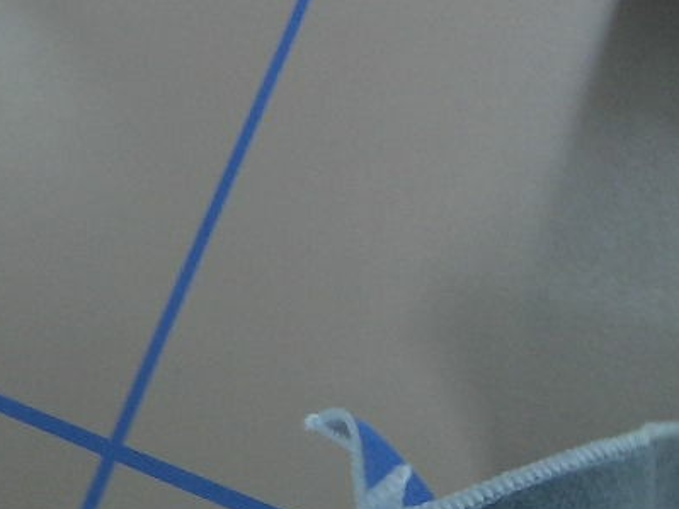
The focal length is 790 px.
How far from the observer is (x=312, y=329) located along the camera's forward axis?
46.9cm

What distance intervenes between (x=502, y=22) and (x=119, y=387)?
13.23 inches

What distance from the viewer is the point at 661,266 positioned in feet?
1.395

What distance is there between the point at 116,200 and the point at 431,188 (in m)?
0.220

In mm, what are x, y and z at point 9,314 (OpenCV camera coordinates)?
(-223, 40, 533)

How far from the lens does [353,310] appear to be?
1.529ft

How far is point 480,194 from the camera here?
46.9 cm

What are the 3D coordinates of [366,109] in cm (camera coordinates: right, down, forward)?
(1.8, -9.5, 51.2)

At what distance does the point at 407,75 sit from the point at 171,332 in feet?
0.737

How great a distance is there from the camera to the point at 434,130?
49.3 centimetres

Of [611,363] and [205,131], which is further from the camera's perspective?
[205,131]

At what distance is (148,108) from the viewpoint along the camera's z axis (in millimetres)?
563

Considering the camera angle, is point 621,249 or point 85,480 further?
point 85,480

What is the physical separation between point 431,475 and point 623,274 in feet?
0.491

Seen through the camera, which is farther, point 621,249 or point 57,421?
point 57,421

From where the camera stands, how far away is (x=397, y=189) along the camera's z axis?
485 millimetres

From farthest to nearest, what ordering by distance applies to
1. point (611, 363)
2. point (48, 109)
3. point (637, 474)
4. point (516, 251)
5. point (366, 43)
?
point (48, 109) > point (366, 43) > point (516, 251) > point (611, 363) > point (637, 474)

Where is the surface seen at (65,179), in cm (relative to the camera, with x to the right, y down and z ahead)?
(-19.7, -5.4, 56.2)

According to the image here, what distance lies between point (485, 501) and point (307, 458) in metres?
0.240

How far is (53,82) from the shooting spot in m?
0.599

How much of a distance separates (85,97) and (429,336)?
322mm

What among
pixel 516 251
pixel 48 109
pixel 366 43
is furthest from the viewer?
pixel 48 109

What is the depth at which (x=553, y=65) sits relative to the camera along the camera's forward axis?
485mm
